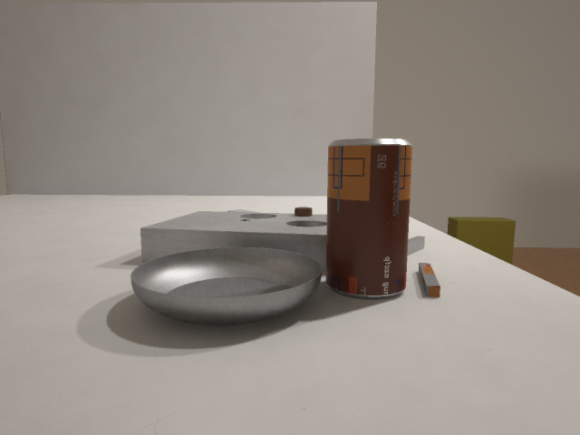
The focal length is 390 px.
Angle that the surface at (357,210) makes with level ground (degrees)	90
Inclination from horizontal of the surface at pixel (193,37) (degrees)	90
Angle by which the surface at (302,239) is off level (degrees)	90
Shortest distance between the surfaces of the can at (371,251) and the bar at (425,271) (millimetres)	15
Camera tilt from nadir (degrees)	82
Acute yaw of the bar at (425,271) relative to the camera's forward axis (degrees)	14
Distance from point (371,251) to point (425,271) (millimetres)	86
